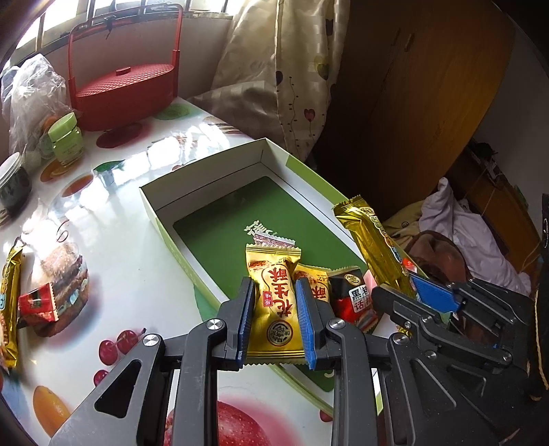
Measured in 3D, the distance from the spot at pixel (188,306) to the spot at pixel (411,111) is 86.3 centimetres.
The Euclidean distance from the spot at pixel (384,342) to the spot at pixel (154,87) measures 42.4 centimetres.
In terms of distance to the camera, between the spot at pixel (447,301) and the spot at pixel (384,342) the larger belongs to the spot at pixel (447,301).
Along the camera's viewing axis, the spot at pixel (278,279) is 12.4 centimetres out.
